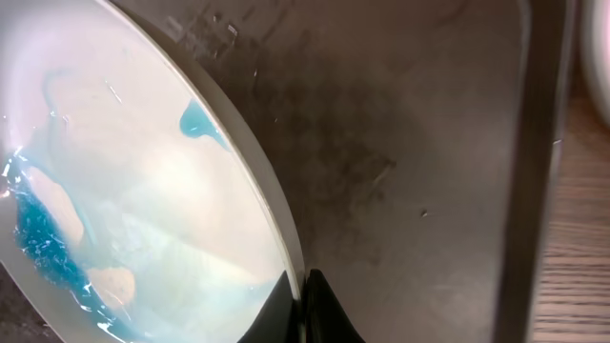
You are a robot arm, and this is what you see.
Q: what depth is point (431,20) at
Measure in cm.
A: Roughly 16.3 cm.
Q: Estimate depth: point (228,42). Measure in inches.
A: 6.7 in.
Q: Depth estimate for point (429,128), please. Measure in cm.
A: The depth is 17.2 cm.
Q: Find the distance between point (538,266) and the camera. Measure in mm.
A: About 183 mm from the camera.
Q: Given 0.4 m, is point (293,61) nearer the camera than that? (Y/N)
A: Y.
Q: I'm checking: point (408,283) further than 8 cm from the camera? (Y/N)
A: Y.
